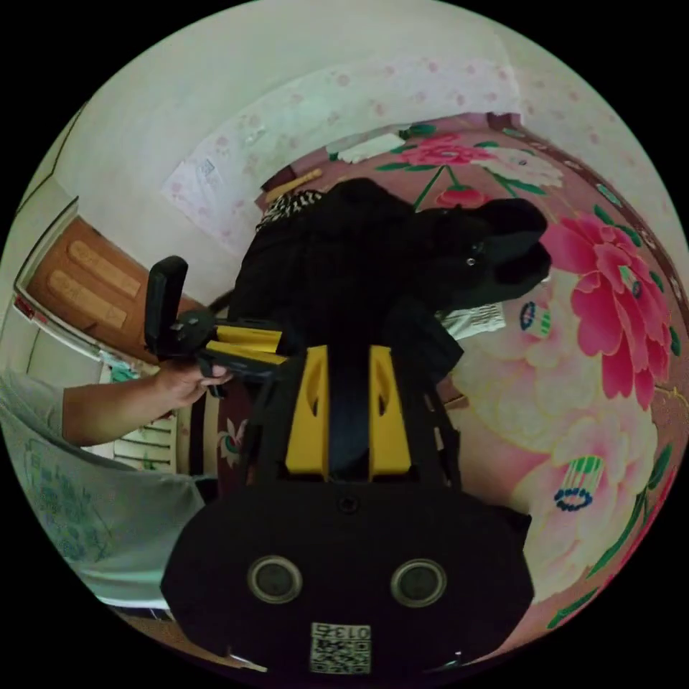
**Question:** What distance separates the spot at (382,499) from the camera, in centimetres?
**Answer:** approximately 4.5 cm

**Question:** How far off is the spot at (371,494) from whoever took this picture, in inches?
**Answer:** approximately 1.8 in

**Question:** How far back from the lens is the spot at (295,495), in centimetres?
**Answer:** approximately 4.6 cm

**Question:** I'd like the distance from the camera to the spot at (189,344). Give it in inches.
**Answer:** approximately 6.5 in

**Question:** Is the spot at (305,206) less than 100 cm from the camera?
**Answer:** yes

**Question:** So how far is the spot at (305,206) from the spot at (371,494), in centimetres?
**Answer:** approximately 81.0 cm

